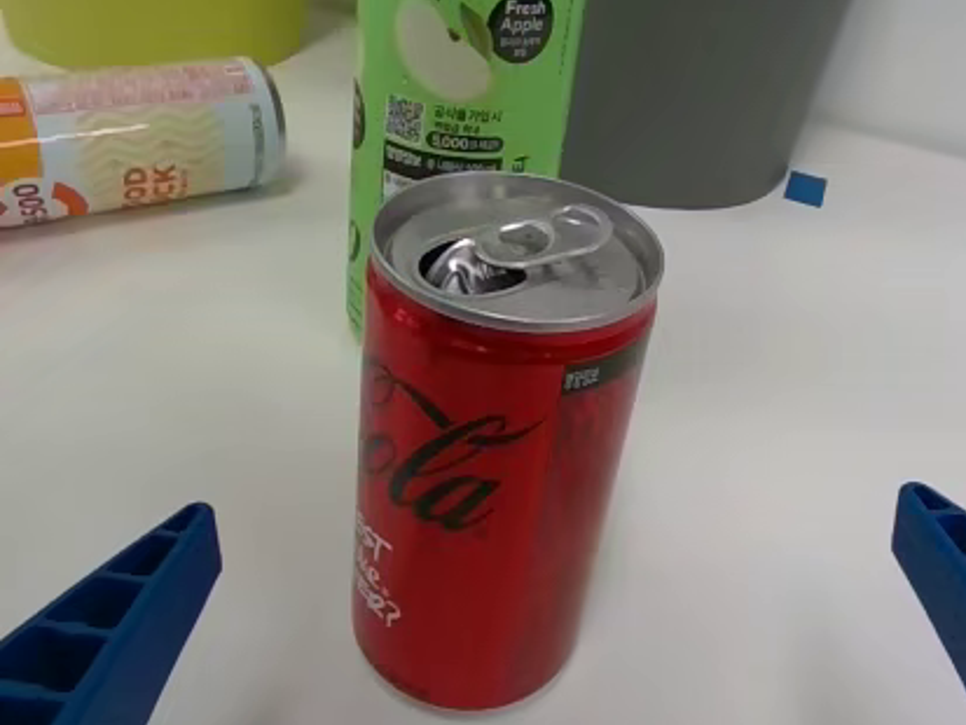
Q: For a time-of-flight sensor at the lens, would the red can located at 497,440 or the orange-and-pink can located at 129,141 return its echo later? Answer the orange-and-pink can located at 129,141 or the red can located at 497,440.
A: the orange-and-pink can
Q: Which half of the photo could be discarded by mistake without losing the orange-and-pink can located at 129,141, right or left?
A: right
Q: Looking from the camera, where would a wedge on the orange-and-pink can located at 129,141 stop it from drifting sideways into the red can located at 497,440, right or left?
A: right
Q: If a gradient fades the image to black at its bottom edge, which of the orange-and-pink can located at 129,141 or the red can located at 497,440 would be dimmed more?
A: the red can
